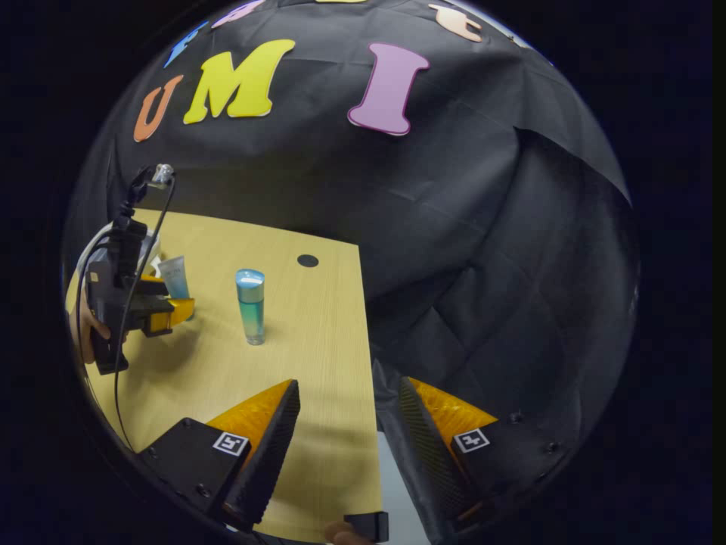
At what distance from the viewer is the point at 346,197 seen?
2.302 feet

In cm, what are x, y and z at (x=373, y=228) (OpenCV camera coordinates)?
(3.7, -16.1, 78.4)

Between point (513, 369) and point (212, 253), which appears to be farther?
point (513, 369)

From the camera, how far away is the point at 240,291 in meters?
0.30

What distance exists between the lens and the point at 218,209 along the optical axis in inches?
26.96

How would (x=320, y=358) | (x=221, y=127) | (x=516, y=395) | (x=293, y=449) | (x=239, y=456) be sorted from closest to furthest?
(x=239, y=456) < (x=293, y=449) < (x=320, y=358) < (x=221, y=127) < (x=516, y=395)

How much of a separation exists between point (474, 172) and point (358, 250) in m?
0.48

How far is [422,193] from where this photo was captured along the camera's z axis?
720mm

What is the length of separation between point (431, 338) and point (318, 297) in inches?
29.11

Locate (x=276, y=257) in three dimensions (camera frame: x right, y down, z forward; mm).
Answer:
(-224, -48, 623)

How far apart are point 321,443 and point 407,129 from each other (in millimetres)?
797

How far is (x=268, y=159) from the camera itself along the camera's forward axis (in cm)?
59.3

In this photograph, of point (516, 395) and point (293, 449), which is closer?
point (293, 449)

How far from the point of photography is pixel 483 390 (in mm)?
795

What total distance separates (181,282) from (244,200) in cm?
44.1

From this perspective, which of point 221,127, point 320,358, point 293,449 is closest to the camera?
point 293,449

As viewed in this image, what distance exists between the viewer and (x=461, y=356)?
928mm

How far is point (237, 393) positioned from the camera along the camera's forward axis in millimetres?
299

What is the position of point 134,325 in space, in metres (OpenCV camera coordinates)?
(-0.259, 0.060, 0.184)

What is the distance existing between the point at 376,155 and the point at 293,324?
53.8 centimetres

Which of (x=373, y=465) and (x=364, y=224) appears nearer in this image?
(x=373, y=465)

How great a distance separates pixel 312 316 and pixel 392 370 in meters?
0.91

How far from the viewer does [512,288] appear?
74.0 cm
